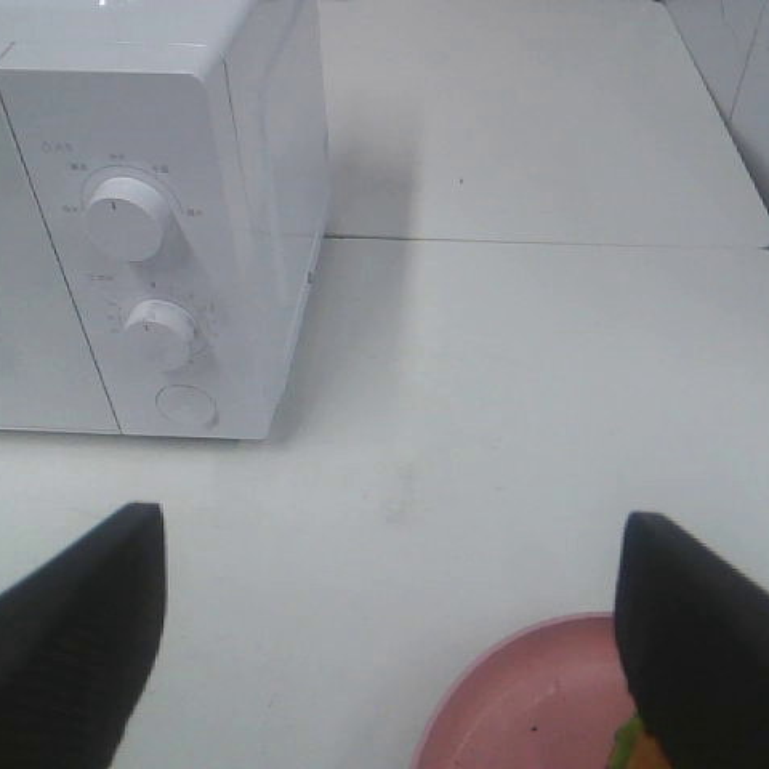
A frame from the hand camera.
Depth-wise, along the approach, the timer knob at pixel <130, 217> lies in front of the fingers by 10.7 inches.
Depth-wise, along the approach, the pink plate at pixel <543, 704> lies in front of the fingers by 7.8 inches.
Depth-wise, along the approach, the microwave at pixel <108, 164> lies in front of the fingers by 11.0 inches.
